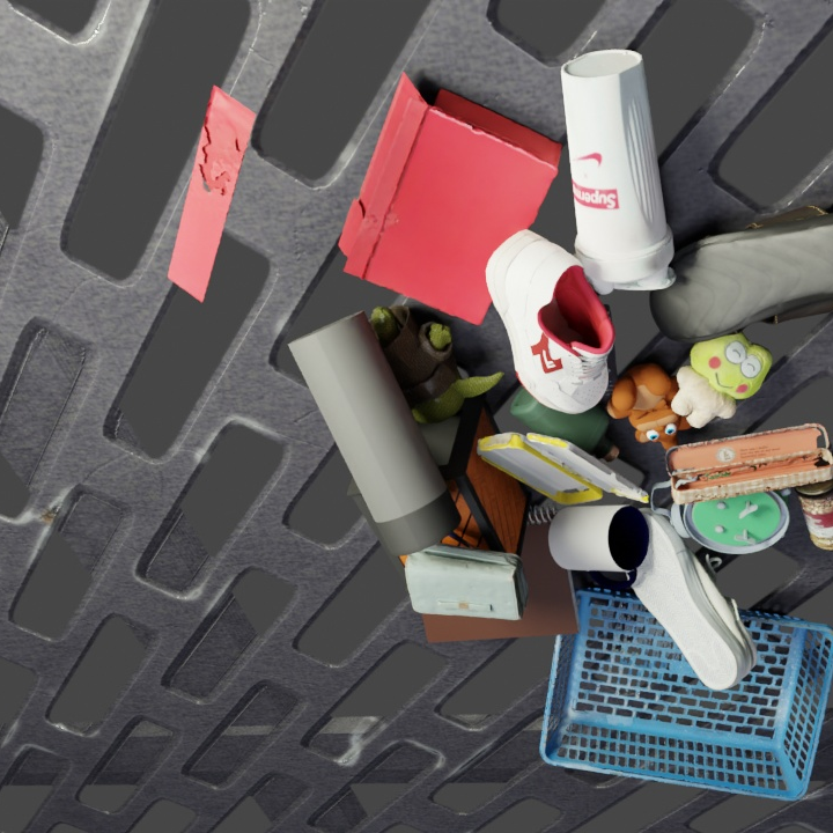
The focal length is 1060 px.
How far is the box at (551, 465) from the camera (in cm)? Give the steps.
Opposite edges: (478, 443), (647, 502)
True size across the view ~ 20.5 cm
Apparent size = sqrt((647 - 478)**2 + (502 - 443)**2) = 179 px
Depth = focal length * true size / apparent size = 1060 * 20.5 / 179 = 121.4 cm
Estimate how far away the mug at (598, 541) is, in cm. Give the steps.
Opposite edges: (548, 546), (649, 546)
True size across the view ~ 12.4 cm
Apparent size = 649 - 548 = 101 px
Depth = focal length * true size / apparent size = 1060 * 12.4 / 101 = 130.1 cm
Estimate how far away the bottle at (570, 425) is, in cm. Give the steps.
Opposite edges: (509, 405), (616, 447)
True size across the view ~ 13.0 cm
Apparent size = sqrt((616 - 509)**2 + (447 - 405)**2) = 115 px
Depth = focal length * true size / apparent size = 1060 * 13.0 / 115 = 119.8 cm
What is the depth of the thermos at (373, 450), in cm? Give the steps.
Opposite edges: (323, 326), (428, 547)
True size across the view ~ 25.0 cm
Apparent size = sqrt((428 - 323)**2 + (547 - 326)**2) = 245 px
Depth = focal length * true size / apparent size = 1060 * 25.0 / 245 = 108.2 cm
